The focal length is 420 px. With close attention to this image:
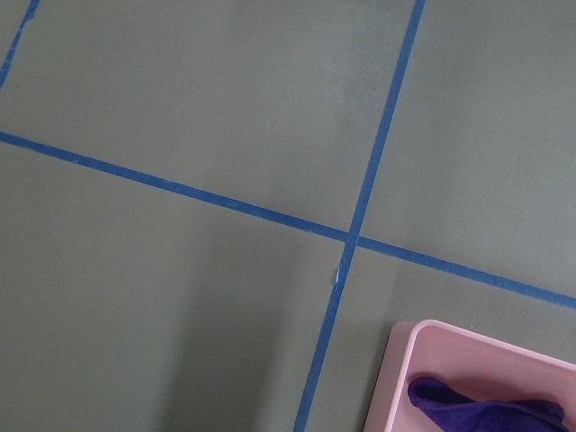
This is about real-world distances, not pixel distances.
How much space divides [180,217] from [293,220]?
0.359 ft

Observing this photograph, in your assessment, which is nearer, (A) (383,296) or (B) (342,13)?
(A) (383,296)

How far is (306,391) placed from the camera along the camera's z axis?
37.3 cm

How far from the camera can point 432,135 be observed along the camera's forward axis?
405 mm

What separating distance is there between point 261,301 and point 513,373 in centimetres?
23.3

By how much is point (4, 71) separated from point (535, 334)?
1.912 ft

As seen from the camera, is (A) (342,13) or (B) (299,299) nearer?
(B) (299,299)

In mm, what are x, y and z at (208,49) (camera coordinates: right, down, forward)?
(-83, -169, 427)

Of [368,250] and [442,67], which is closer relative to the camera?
[368,250]

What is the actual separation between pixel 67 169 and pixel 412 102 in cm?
34.8

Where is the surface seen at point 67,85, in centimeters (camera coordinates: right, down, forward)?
(-22.7, -13.2, 42.6)

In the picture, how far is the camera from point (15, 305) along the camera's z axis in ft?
1.29

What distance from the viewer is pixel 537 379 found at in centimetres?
36.5

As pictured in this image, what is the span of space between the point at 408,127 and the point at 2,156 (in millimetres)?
405

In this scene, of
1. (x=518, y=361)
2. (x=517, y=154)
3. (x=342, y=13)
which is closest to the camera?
(x=518, y=361)

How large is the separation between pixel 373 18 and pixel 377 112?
0.10 m

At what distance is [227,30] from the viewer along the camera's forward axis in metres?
0.43

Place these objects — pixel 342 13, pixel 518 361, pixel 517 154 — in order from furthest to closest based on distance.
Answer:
1. pixel 342 13
2. pixel 517 154
3. pixel 518 361

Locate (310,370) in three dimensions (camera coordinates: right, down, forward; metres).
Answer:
(0.019, 0.141, 0.376)

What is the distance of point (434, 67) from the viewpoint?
416 millimetres

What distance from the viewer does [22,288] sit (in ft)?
1.29

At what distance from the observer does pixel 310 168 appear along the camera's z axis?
15.92 inches

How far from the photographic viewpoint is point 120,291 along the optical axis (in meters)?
0.39
